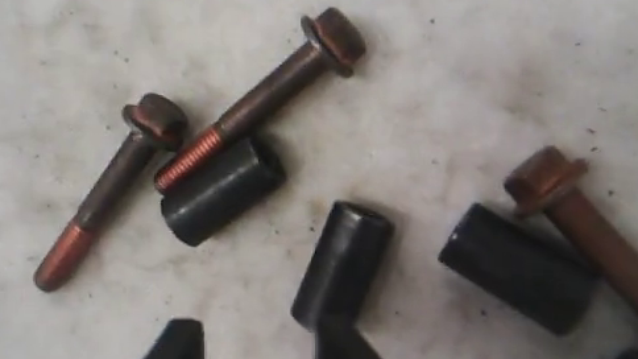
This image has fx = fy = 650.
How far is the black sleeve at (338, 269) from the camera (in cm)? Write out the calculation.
Real span ≈ 1.7 cm
Endpoints: (312, 258), (371, 283)
Span in the image = √((371 − 312)² + (283 − 258)²) = 64 px
Distance = focal length × real span / span in the image = 650 × 1.7 / 64 = 17.3 cm
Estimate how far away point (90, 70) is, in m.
0.21
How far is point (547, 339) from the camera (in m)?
0.17
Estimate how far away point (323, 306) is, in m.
0.17
